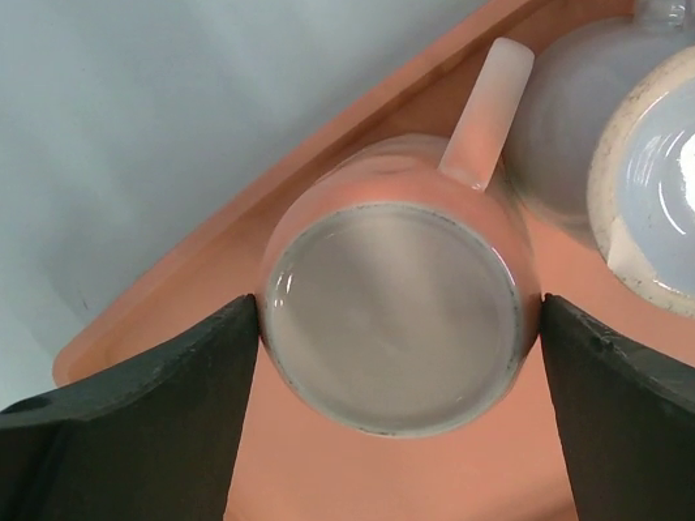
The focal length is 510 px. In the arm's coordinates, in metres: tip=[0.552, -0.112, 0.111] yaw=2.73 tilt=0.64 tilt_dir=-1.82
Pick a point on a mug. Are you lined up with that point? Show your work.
Mug: at (399, 295)
Where the gripper would land if lowered straight down: (398, 304)
Error right in the picture ≈ 0.002 m
Error up in the picture ≈ 0.007 m
Picture right, in the arm's axes = (cos(yaw), sin(yaw)) = (cos(2.73), sin(2.73)) = (-0.916, 0.400)
Picture up, in the arm's axes = (-sin(yaw), cos(yaw)) = (-0.400, -0.916)
Move = error right · picture right + error up · picture up = 0.002 · (-0.916, 0.400) + 0.007 · (-0.400, -0.916) = (-0.005, -0.006) m
Target = tip + move = (0.552, -0.112) + (-0.005, -0.006) = (0.547, -0.118) m
Length of the move = √((-0.005)² + (-0.006)²) = 0.008 m
Lined up (within 0.02 m)? 0.008 < 0.02, so yes
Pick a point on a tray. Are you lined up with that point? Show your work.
Tray: at (321, 490)
Where the gripper would land if lowered straight down: (398, 304)
Error right in the picture ≈ -0.055 m
Error up in the picture ≈ -0.142 m
Picture right, in the arm's axes = (cos(yaw), sin(yaw)) = (cos(2.73), sin(2.73)) = (-0.916, 0.400)
Picture up, in the arm's axes = (-sin(yaw), cos(yaw)) = (-0.400, -0.916)
Move = error right · picture right + error up · picture up = -0.055 · (-0.916, 0.400) + (-0.142) · (-0.400, -0.916) = (0.107, 0.108) m
Target = tip + move = (0.552, -0.112) + (0.107, 0.108) = (0.659, -0.004) m
Length of the move = √(0.107² + 0.108²) = 0.152 m
Lined up (within 0.02 m)? 0.152 ≥ 0.02, so no
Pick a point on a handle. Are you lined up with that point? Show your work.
Handle: at (477, 139)
Where the gripper would land if lowered straight down: (398, 304)
Error right in the picture ≈ 0.022 m
Error up in the picture ≈ 0.047 m
Picture right, in the arm's axes = (cos(yaw), sin(yaw)) = (cos(2.73), sin(2.73)) = (-0.916, 0.400)
Picture up, in the arm's axes = (-sin(yaw), cos(yaw)) = (-0.400, -0.916)
Move = error right · picture right + error up · picture up = 0.022 · (-0.916, 0.400) + 0.047 · (-0.400, -0.916) = (-0.039, -0.034) m
Target = tip + move = (0.552, -0.112) + (-0.039, -0.034) = (0.513, -0.146) m
Length of the move = √((-0.039)² + (-0.034)²) = 0.052 m
Lined up (within 0.02 m)? 0.052 ≥ 0.02, so no
